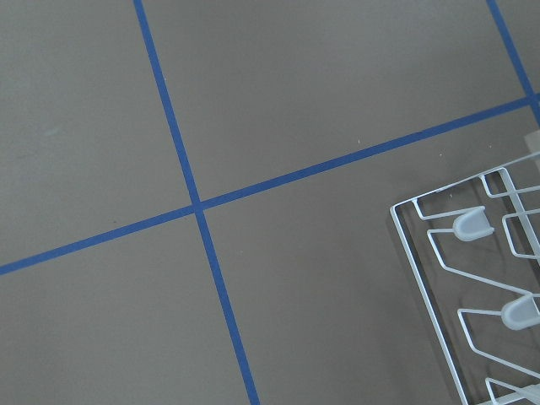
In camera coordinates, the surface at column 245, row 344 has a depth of 43.2 cm.
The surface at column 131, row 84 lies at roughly 47.3 cm from the camera.
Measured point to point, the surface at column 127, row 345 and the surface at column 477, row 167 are 44.0 cm apart.
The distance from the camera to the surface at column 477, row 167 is 43.9 cm.
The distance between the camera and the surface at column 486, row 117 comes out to 44.4 cm.
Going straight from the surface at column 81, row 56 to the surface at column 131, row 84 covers 7.4 cm.
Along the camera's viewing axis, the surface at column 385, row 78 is 45.6 cm out.
